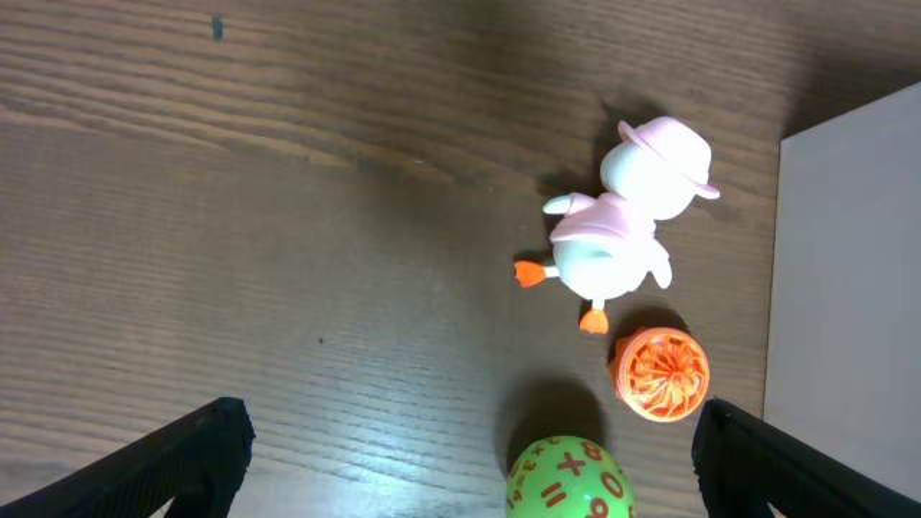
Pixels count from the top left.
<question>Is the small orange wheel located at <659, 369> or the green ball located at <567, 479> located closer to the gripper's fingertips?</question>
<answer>the green ball</answer>
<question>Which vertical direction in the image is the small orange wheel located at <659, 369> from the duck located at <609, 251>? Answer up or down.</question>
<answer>down</answer>
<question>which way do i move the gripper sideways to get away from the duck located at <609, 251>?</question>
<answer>left</answer>
